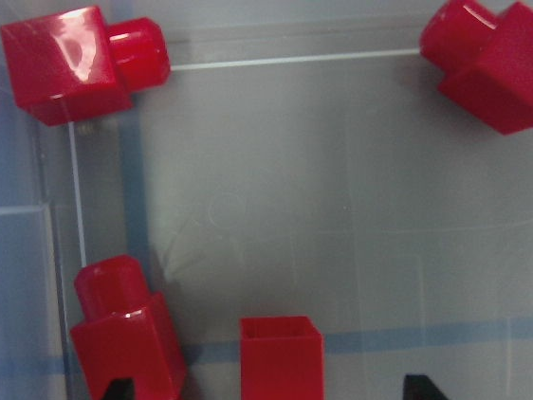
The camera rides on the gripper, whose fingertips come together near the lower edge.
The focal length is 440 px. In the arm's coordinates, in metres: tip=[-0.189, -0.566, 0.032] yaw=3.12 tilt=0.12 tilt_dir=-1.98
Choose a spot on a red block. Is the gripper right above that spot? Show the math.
Red block: pixel (281, 348)
Spot straight below the gripper: (264, 383)
Error right in the image ≈ 0.007 m
Error up in the image ≈ 0.012 m
Image right, in the arm's axes = (cos(yaw), sin(yaw)) = (cos(3.12), sin(3.12)) = (-1.000, 0.022)
Image up, in the arm's axes = (-sin(yaw), cos(yaw)) = (-0.022, -1.000)
Move = error right · image right + error up · image up = 0.007 · (-1.000, 0.022) + 0.012 · (-0.022, -1.000) = (-0.007, -0.012) m
Target = tip + move = (-0.189, -0.566) + (-0.007, -0.012) = (-0.196, -0.578) m
Distance to move = √((-0.007)² + (-0.012)²) = 0.014 m
Lined up (within 0.02 m)? 0.014 < 0.02, so yes
